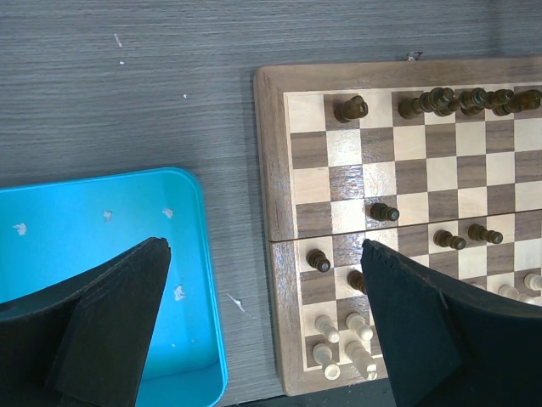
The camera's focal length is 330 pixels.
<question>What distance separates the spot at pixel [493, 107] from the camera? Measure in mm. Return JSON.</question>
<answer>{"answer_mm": 273}</answer>
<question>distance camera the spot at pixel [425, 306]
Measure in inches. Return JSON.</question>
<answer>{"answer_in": 3.6}</answer>
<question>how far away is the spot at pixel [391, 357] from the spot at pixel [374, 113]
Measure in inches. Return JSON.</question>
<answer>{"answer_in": 8.6}</answer>
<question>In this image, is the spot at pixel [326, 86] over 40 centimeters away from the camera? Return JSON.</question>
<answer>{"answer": false}</answer>
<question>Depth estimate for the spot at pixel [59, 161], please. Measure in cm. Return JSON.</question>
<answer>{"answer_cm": 26.8}</answer>
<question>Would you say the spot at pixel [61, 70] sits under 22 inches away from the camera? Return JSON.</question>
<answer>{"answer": true}</answer>
